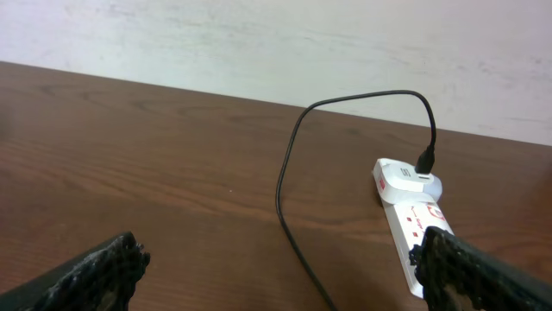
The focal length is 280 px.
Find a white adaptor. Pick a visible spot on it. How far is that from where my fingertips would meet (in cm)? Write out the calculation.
Where the fingertips would meet: at (272, 257), depth ~ 9.5 cm
White adaptor: at (409, 189), depth ~ 33.5 cm
Ahead = object depth - fingertip depth = 33.5 - 9.5 = 24.0 cm
Right of the fingertips ~ 16.3 cm
Down from the fingertips ~ 0.8 cm
Distance = sqrt(ahead**2 + right**2 + down**2) = sqrt(24.0**2 + 16.3**2 + 0.8**2) = 29.0 cm
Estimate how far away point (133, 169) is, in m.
0.380
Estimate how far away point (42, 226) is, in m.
0.288
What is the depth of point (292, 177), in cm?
39.8
